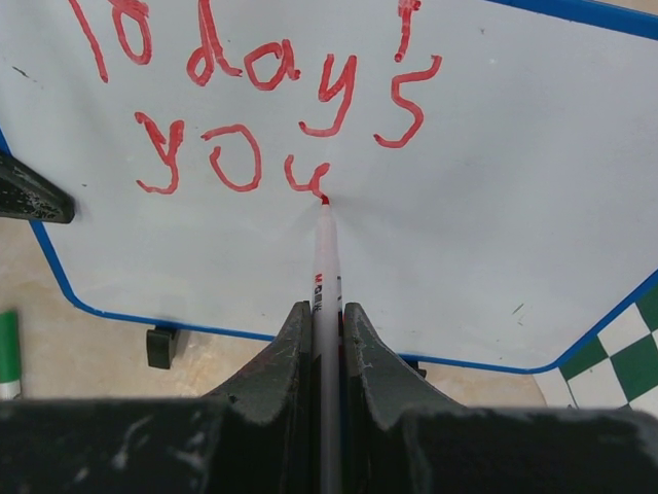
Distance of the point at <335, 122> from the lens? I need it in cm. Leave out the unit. 15.8
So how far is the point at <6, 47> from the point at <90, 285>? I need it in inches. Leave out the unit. 5.1
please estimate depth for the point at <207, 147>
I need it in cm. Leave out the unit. 17.1
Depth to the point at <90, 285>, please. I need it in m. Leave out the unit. 0.244
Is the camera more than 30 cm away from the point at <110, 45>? no
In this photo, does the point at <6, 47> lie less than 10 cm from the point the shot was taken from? no
